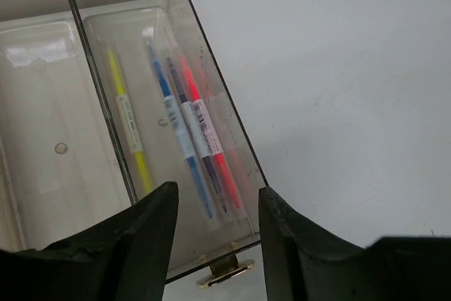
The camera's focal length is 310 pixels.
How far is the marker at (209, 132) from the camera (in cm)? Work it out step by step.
Physical size ≈ 13.7 cm
Opposite edges: (180, 58), (239, 207)
Apparent size = √((239 - 180)² + (207 - 58)²) = 160 px
Depth = focal length × physical size / apparent size = 310 × 13.7 / 160 = 26.5 cm
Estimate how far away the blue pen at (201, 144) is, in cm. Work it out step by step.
Physical size ≈ 12.7 cm
Opposite edges: (167, 60), (223, 198)
Apparent size = √((223 - 167)² + (198 - 60)²) = 149 px
Depth = focal length × physical size / apparent size = 310 × 12.7 / 149 = 26.4 cm
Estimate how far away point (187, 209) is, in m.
0.236
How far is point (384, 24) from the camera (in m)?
0.342
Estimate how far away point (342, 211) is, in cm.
26.5
